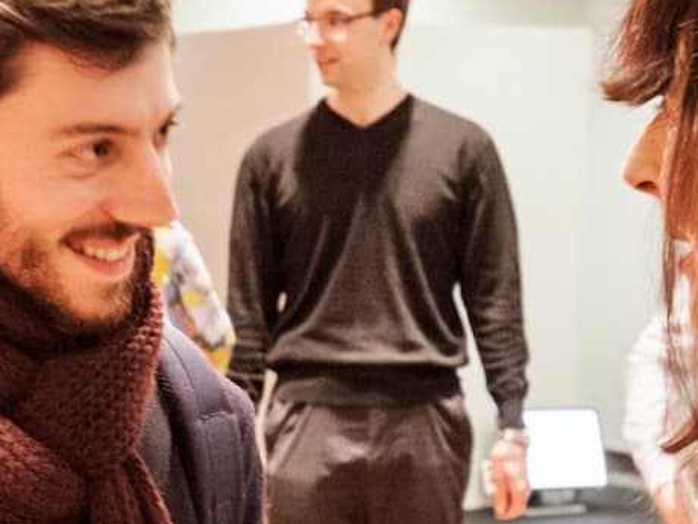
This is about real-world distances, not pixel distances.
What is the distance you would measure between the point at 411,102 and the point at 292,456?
0.80 meters

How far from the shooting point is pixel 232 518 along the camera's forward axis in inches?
64.6

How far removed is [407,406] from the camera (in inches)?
170

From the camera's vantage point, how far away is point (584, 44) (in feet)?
32.4

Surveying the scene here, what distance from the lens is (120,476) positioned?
1.46 m

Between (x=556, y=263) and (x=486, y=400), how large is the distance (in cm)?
75

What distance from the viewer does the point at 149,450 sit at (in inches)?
61.4

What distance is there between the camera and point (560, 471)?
32.6ft

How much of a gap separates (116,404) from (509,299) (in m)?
3.03

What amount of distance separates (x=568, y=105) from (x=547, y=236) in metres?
0.65

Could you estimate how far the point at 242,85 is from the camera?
882 cm

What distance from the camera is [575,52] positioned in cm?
977

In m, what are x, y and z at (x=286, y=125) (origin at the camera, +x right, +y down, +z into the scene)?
(-0.14, -0.30, 4.43)

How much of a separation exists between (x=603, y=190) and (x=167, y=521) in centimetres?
1041

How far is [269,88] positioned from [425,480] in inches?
180

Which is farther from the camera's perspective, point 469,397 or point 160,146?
point 469,397

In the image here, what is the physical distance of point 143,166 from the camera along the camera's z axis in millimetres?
1458

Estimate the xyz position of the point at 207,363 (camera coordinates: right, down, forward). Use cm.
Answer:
(-12, 9, 168)

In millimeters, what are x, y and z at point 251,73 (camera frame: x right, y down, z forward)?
(-434, -822, 8775)
